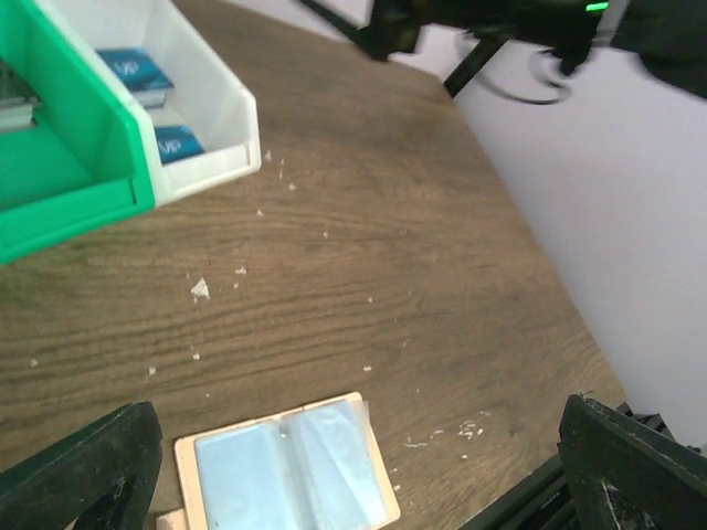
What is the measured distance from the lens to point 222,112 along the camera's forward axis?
1.339 ft

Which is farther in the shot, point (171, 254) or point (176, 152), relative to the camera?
point (176, 152)

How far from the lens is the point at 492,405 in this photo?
0.482 metres

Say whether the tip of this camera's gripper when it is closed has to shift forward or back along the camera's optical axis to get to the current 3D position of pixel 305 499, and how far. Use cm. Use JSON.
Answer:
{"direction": "forward", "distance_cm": 21.7}

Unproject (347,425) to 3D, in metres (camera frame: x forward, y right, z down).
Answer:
(0.353, -0.009, 0.128)

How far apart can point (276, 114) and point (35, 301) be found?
346 mm

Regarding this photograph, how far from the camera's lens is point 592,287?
0.749 metres

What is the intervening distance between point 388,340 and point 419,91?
55.9 centimetres

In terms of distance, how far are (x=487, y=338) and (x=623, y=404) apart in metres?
0.299

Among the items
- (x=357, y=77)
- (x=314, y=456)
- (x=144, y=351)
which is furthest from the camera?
(x=357, y=77)

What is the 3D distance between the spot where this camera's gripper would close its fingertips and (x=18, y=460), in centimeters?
25.0

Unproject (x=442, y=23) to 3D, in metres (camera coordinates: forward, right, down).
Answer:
(0.273, 0.054, -0.156)

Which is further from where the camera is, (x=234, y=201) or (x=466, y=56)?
(x=466, y=56)

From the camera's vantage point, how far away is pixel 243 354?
1.140ft

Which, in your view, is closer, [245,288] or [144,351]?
[144,351]

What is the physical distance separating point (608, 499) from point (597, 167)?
78.0 centimetres

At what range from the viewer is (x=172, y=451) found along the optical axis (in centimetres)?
28.4

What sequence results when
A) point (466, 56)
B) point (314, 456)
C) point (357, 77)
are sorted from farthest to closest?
point (466, 56)
point (357, 77)
point (314, 456)

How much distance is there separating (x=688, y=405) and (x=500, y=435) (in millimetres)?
399

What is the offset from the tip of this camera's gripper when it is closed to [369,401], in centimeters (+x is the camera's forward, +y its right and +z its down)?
(29.8, 1.0, 8.6)

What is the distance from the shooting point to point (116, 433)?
7.8 centimetres

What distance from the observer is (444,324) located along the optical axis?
0.507m

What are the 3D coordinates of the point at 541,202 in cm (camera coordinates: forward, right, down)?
(81.1, 34.6, -12.5)

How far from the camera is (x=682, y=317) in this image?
655 millimetres

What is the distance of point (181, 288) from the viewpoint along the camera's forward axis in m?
0.346

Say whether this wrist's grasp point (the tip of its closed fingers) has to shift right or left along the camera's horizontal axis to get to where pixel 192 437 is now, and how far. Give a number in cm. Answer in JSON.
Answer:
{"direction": "left", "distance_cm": 11.4}

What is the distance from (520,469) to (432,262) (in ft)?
0.840
